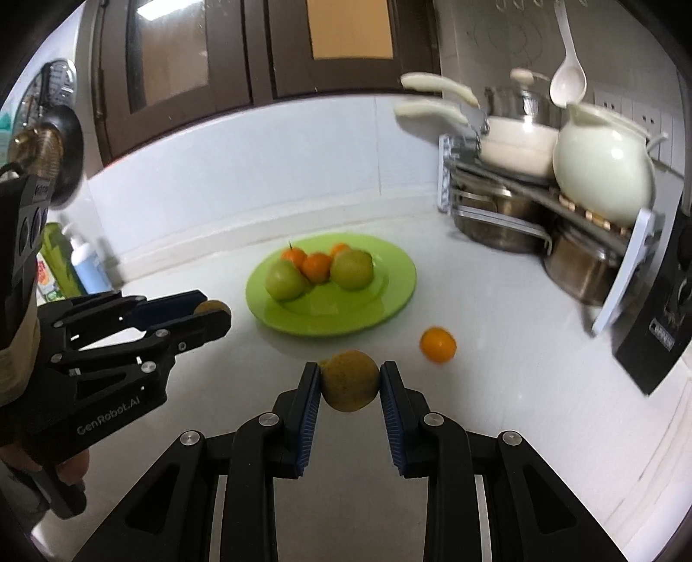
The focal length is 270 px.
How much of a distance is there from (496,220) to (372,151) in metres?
0.255

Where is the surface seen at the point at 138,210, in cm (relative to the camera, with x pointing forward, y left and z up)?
(37.3, 40.8, 16.8)

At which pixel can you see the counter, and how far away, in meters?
(498, 368), 0.223 meters

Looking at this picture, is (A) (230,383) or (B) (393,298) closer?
(A) (230,383)

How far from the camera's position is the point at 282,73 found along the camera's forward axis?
354 millimetres

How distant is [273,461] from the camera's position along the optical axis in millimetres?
64

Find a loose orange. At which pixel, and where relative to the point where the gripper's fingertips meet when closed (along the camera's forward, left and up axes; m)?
[438, 344], offset (0.097, -0.077, -0.006)

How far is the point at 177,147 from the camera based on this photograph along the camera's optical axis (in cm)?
33.6

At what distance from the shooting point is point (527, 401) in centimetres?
18.9

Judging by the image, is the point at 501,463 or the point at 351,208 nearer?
the point at 501,463

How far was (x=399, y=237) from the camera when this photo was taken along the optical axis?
446 millimetres

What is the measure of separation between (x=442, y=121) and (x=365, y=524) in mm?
604

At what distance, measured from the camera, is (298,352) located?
0.265 m

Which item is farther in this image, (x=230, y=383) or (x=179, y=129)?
(x=179, y=129)

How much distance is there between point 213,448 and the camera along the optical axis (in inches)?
2.57

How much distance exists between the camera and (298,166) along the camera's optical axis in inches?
16.69

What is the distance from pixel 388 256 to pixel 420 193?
0.222 metres

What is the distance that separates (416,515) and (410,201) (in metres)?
0.508

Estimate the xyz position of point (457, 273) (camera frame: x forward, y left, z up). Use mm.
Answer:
(351, -150, 33)
